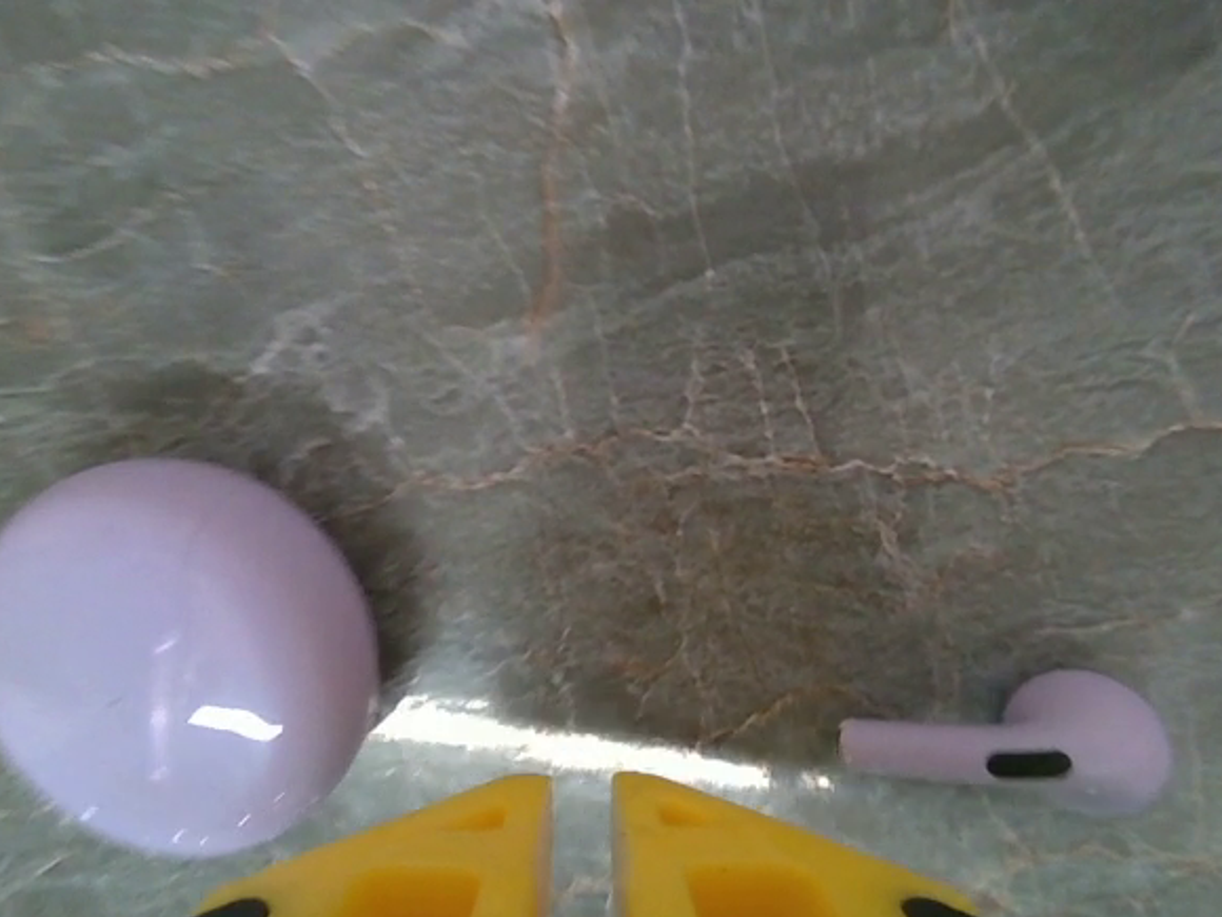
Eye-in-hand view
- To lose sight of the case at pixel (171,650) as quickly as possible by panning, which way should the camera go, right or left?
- Right
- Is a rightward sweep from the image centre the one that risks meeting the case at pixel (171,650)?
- No
